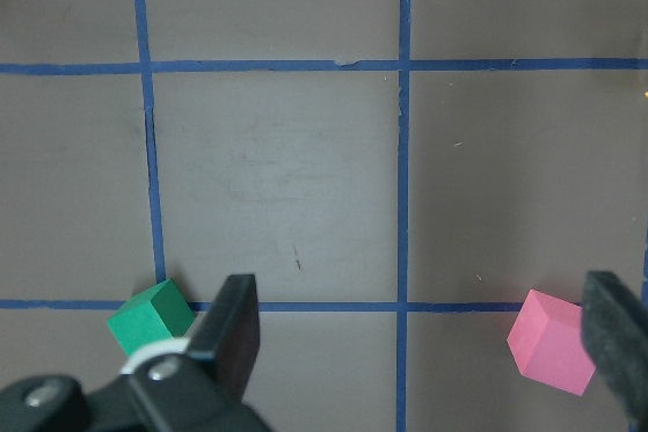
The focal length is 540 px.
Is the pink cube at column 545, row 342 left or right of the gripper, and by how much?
12.5cm to the right

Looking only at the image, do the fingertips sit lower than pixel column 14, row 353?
no

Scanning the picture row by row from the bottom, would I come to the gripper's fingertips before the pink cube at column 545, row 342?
no

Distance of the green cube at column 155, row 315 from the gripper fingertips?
about 40.0cm

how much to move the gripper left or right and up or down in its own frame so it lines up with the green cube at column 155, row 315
21.8cm to the left and 17.1cm down

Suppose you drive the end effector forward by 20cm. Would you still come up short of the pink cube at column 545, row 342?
yes

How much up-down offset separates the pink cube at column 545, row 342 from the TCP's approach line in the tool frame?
18.7cm down

